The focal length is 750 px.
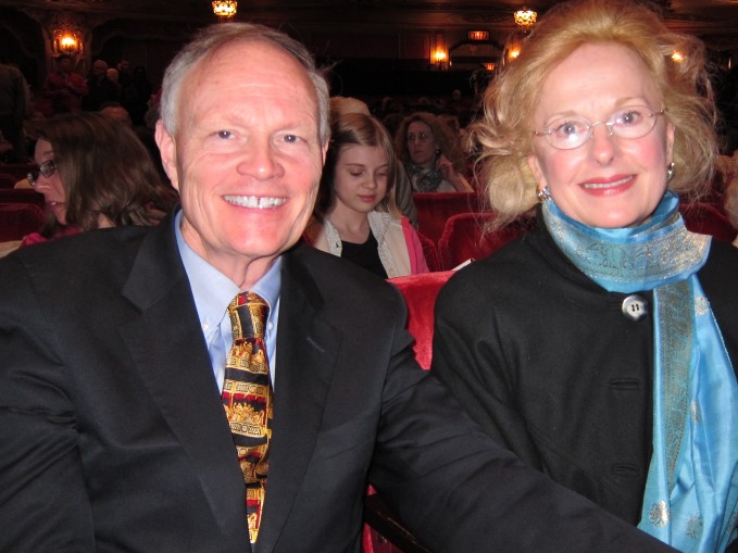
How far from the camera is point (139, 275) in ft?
4.33

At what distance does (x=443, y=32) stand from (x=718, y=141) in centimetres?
1628

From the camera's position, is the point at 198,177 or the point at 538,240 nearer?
the point at 198,177

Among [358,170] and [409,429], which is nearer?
[409,429]

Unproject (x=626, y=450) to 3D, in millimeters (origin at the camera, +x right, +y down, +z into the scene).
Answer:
(526, 355, 1529)

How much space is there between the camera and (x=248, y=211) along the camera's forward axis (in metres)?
1.37

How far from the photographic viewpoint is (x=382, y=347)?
1458mm

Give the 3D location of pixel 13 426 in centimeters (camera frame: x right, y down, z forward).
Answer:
(-54, 23, 114)

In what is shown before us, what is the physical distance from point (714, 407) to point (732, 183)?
1.15 meters

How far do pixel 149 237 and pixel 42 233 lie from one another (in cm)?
175

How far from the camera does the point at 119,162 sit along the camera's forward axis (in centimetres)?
281

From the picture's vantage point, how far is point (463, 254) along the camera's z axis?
11.7ft

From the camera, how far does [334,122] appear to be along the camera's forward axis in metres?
3.49

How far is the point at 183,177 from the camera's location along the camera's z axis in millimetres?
1434

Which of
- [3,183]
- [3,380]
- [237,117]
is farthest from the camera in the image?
[3,183]

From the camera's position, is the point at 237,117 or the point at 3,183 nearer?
the point at 237,117

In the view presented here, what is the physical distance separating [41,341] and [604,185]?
3.67 ft

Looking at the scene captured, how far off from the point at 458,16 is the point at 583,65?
1615 centimetres

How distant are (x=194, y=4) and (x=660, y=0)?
30.7ft

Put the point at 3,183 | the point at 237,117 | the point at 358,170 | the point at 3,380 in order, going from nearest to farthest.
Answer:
the point at 3,380 → the point at 237,117 → the point at 358,170 → the point at 3,183

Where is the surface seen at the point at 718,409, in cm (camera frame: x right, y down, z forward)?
(73, 28, 157)

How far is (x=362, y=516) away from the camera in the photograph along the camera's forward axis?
1531 mm

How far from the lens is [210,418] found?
1247mm
